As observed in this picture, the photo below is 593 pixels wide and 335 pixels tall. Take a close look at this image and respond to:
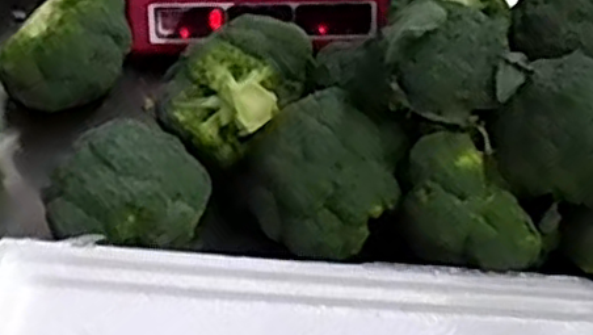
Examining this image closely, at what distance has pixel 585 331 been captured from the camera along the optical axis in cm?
65.0

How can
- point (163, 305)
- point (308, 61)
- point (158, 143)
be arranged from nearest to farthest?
1. point (163, 305)
2. point (158, 143)
3. point (308, 61)

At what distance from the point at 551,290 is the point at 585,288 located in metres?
0.03

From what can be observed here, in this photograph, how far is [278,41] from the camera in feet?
2.66

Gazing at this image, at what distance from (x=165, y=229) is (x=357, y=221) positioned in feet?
0.49

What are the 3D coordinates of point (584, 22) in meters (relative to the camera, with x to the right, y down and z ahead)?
(0.252, -0.126, 0.746)

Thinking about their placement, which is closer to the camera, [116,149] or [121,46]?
[116,149]

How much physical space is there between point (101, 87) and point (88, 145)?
0.605ft

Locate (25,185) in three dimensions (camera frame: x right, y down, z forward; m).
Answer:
(-0.274, 0.018, 0.908)

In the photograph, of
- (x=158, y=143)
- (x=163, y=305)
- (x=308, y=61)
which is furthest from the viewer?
(x=308, y=61)

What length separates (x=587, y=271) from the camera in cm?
70.2

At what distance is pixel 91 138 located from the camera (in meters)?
0.69

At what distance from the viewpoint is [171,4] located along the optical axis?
3.031ft

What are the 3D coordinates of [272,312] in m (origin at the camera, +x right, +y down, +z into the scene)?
(-0.018, 0.106, 0.650)

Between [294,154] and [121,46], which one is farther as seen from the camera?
[121,46]

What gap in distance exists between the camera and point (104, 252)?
66.3cm

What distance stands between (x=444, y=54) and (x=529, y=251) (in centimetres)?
16.6

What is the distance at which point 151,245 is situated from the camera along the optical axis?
67.6cm

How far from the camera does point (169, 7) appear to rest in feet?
3.04

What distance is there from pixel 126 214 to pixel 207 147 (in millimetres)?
103

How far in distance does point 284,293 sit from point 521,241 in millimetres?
187

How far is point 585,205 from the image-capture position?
67.7 centimetres
